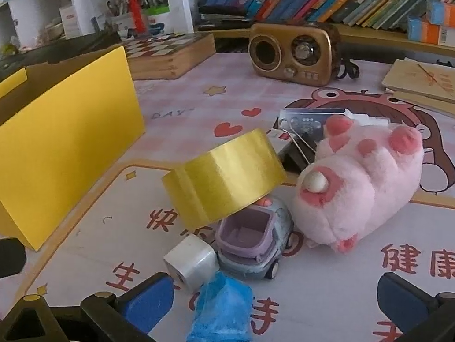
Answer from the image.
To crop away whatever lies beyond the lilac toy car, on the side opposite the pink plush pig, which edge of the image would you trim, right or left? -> left
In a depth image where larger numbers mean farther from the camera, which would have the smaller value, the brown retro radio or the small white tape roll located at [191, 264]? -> the small white tape roll
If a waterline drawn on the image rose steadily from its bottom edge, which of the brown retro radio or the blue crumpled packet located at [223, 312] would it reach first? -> the blue crumpled packet
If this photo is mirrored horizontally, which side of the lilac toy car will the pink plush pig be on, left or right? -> left
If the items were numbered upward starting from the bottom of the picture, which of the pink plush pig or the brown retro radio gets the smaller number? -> the pink plush pig
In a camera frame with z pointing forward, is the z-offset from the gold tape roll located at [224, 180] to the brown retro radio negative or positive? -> positive
